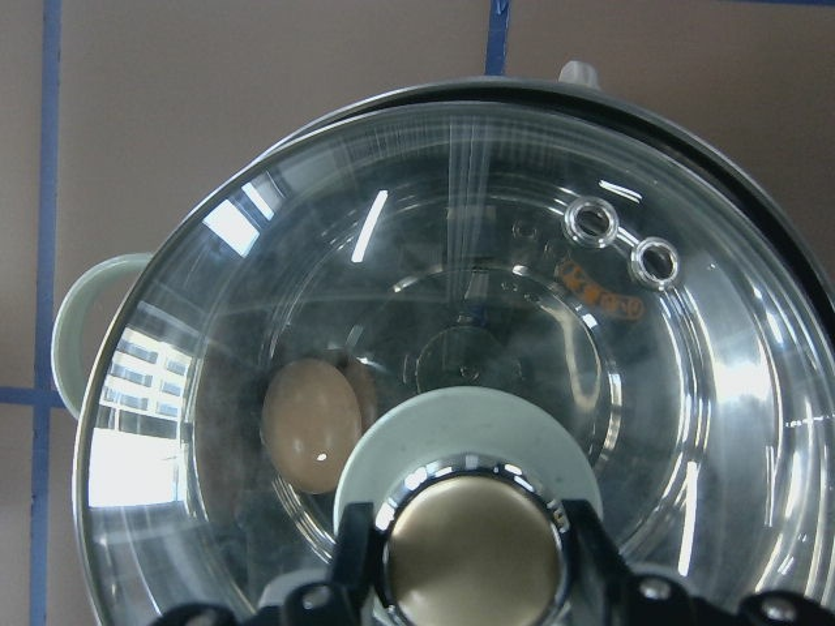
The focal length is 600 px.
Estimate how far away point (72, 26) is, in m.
0.326
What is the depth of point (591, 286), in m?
0.258
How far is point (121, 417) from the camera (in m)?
0.199
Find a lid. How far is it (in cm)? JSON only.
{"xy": [540, 290], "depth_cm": 27.1}
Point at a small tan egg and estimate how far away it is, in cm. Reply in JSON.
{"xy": [311, 420], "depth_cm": 25.4}
